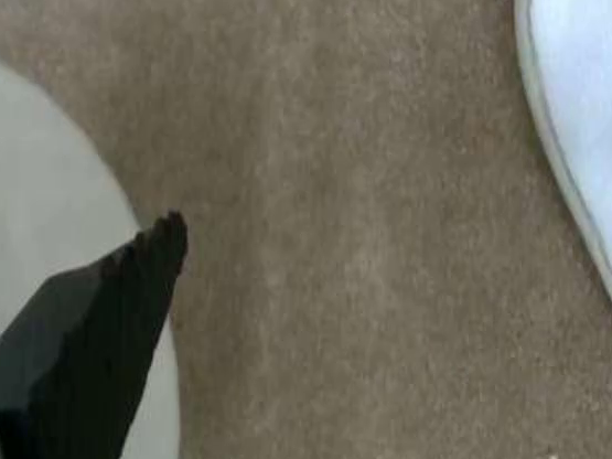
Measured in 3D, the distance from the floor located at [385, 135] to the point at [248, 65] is 9.2 cm.
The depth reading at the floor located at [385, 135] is 31.8 cm.
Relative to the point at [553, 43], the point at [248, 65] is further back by 6.9 cm.
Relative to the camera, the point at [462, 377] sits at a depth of 30.5 cm.
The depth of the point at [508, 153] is 29.8 cm.
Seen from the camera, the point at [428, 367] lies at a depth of 31.1 cm.
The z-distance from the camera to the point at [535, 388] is 29.4 cm.
